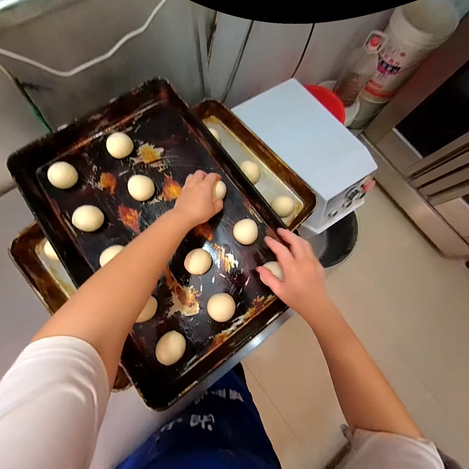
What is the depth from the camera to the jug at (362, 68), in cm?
112.4
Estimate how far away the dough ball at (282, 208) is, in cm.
51.3
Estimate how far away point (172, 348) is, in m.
0.378
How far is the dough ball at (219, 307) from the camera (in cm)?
41.7
